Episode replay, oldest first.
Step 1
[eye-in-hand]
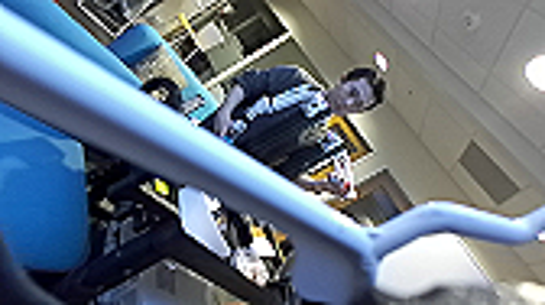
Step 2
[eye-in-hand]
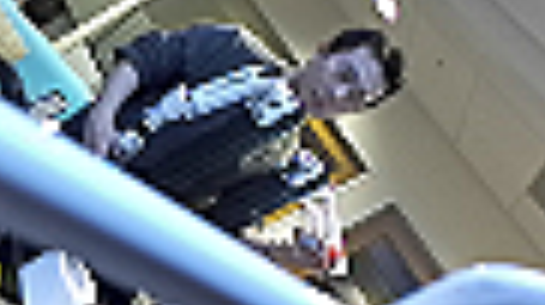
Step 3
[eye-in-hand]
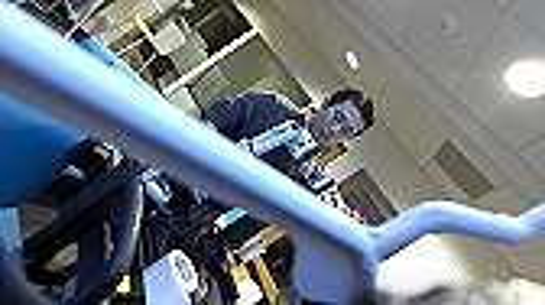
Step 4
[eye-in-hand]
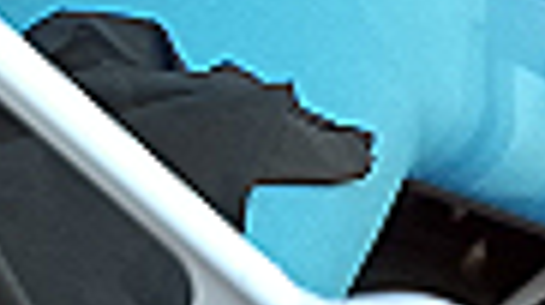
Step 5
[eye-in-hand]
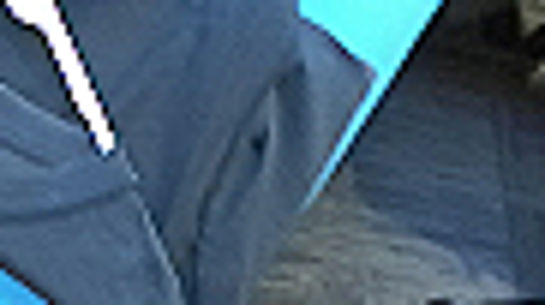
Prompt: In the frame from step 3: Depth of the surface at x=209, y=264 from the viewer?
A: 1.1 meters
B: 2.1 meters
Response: A

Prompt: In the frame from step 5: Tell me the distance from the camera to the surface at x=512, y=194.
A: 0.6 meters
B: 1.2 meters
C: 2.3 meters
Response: B

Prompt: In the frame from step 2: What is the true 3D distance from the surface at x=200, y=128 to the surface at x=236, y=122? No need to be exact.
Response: 0.1 meters.

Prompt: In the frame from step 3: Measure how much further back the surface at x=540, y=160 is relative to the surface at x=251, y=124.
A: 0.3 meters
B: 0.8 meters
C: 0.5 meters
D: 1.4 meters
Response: B

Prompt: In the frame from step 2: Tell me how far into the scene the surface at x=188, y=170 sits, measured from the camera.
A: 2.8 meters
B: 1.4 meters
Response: B

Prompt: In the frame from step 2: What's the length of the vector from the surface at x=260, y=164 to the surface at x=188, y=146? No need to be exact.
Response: 0.2 meters.

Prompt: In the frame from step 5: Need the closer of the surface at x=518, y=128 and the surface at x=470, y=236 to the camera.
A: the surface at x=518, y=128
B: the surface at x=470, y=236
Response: B

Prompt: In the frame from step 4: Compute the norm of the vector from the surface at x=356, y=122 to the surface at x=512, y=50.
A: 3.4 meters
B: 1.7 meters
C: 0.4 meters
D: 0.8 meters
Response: C

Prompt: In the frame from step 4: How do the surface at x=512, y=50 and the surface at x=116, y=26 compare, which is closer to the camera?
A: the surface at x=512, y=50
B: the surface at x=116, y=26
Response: B

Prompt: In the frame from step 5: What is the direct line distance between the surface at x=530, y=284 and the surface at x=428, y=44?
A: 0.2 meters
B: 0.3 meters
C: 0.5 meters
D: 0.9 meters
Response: C

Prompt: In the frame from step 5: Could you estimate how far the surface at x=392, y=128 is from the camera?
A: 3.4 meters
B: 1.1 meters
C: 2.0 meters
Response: B

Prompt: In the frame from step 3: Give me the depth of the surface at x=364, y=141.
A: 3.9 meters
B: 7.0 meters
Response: A

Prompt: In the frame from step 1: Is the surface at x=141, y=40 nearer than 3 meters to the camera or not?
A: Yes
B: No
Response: A

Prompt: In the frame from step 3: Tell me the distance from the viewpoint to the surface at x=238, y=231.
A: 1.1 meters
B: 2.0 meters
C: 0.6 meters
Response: A

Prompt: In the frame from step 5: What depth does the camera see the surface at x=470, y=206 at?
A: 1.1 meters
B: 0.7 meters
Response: A

